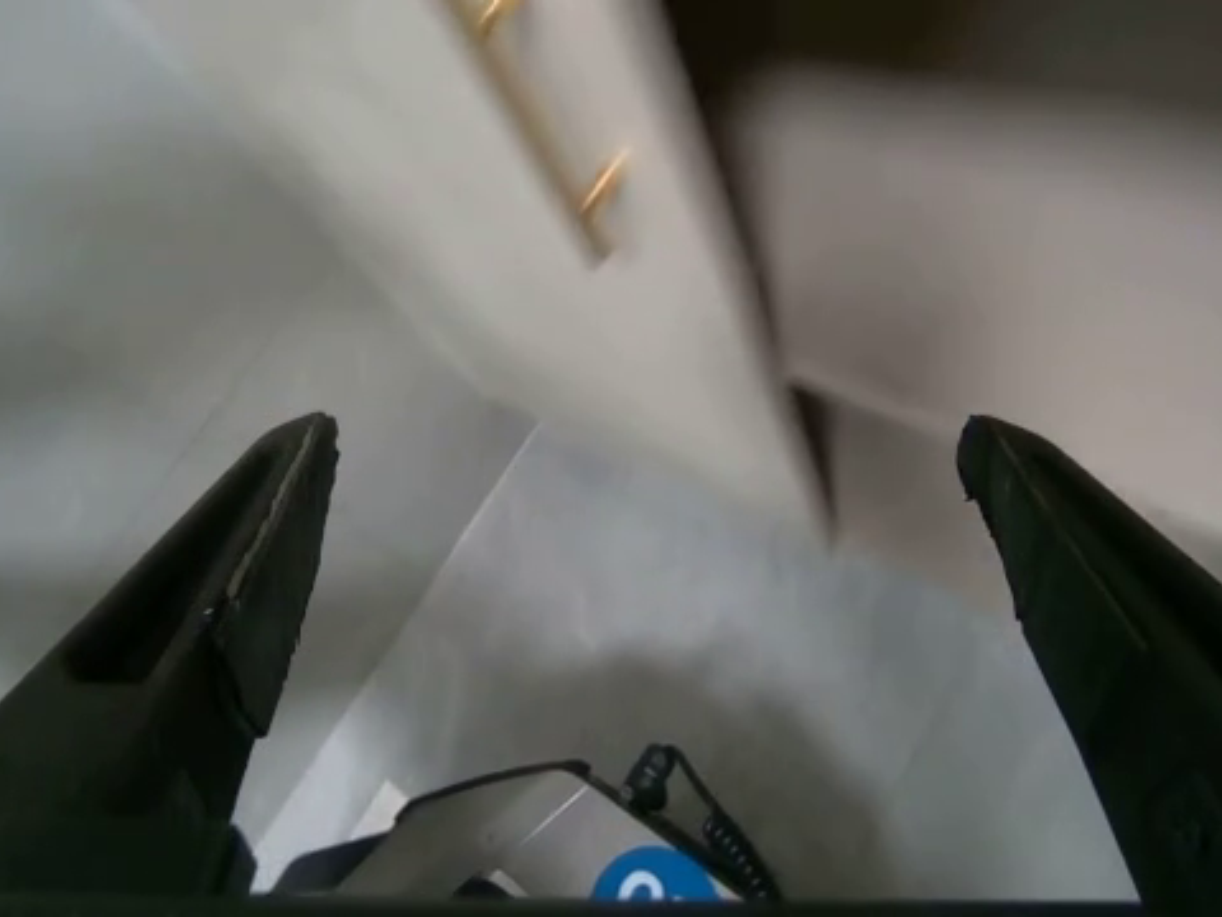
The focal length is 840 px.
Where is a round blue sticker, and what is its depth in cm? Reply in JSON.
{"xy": [655, 874], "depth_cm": 59.7}
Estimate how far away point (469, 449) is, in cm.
96.6
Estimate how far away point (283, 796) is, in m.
0.963
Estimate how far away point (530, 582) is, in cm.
100.4
